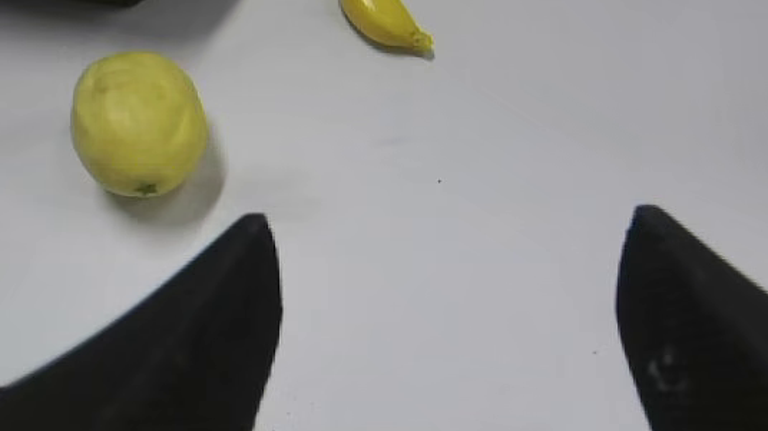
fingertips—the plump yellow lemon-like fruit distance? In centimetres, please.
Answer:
~28.2 cm
